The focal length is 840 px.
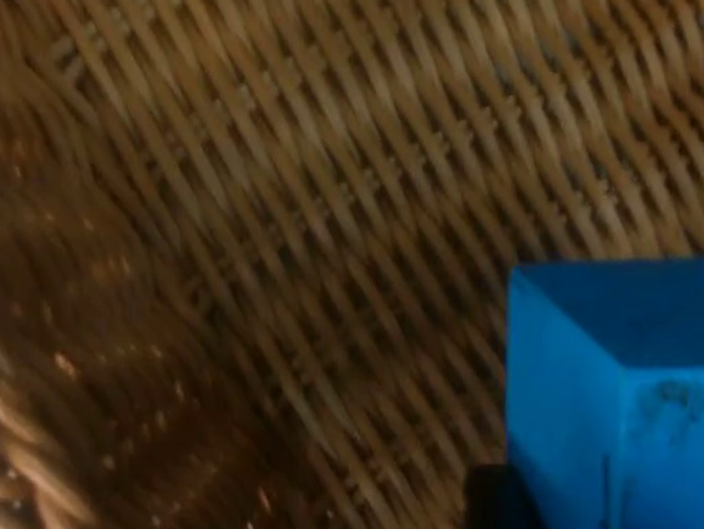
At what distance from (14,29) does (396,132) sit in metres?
0.071

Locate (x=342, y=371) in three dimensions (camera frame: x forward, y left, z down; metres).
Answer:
(0.158, 0.002, 0.020)

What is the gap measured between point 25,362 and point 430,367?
7.9 centimetres

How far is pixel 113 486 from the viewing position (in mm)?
105

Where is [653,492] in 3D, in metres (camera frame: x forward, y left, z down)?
(0.077, -0.028, 0.021)

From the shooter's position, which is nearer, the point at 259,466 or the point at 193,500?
the point at 193,500

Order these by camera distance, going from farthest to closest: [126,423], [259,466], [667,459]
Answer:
[259,466] > [126,423] > [667,459]

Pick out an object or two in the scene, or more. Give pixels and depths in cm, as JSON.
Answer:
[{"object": "cube", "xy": [666, 415], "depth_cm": 7.6}]

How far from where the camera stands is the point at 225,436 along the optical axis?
14.7 cm

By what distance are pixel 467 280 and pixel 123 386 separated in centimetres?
7.0

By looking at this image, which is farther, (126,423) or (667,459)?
(126,423)

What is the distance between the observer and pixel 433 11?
16.8 cm

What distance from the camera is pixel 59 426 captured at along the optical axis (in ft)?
0.337

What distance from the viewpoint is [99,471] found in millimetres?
105

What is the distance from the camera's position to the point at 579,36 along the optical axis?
17.1cm

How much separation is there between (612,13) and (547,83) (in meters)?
0.021

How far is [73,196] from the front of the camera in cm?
14.5

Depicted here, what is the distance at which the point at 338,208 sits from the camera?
6.33 inches
